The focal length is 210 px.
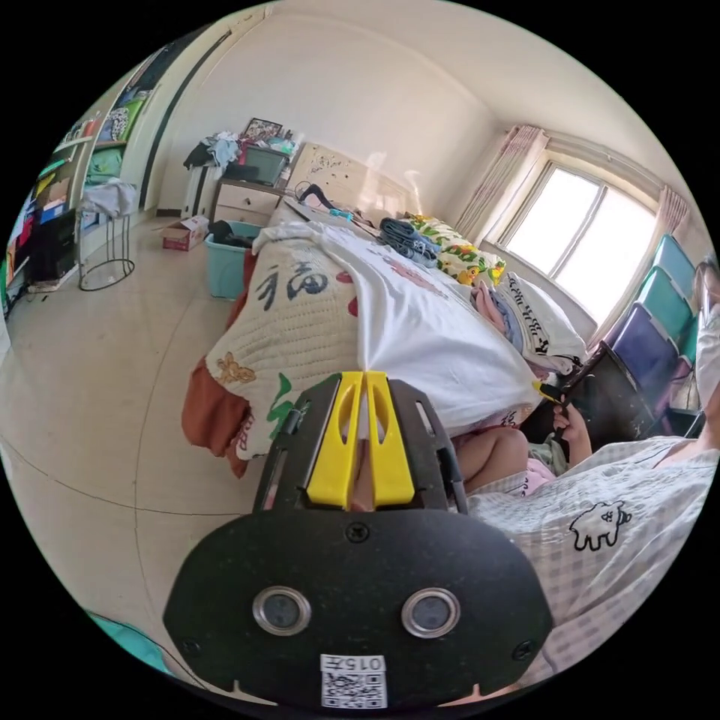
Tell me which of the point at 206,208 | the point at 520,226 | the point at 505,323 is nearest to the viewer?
the point at 505,323

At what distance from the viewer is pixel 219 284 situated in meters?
0.804

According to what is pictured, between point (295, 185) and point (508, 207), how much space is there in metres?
2.220

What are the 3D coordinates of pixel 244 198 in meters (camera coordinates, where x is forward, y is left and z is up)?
(1.167, 0.931, 1.328)

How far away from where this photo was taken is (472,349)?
32.2 cm

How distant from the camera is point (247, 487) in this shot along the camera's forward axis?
1.352 feet

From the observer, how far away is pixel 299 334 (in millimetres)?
223

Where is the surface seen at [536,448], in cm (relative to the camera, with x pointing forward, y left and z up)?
(79.9, -87.8, -40.8)

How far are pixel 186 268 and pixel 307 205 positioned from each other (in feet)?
2.874

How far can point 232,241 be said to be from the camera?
796 millimetres

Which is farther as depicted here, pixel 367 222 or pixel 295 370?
pixel 367 222

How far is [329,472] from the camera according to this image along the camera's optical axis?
2.65 inches

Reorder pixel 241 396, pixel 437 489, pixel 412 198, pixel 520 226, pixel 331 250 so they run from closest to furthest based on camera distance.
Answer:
pixel 437 489 → pixel 241 396 → pixel 331 250 → pixel 520 226 → pixel 412 198

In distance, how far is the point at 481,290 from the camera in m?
0.763

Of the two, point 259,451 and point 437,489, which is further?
point 259,451

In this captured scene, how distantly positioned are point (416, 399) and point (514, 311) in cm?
76.5

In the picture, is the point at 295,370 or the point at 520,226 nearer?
the point at 295,370

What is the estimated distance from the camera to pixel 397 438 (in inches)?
3.15

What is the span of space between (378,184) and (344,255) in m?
2.305

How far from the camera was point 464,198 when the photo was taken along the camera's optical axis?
183.8 centimetres

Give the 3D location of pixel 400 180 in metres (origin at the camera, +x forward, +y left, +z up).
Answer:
(1.790, -0.419, 2.111)

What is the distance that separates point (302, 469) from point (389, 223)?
113.0 centimetres
